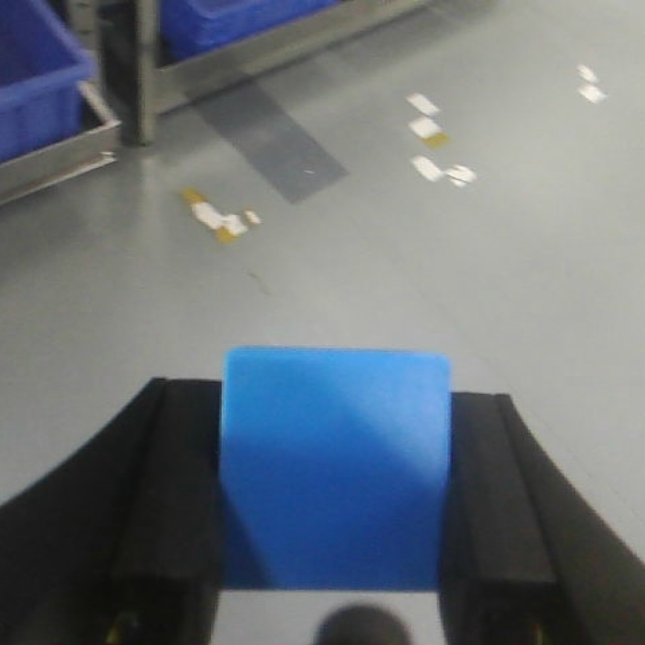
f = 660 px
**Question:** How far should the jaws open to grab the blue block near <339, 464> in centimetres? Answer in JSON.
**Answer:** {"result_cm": 3.3}

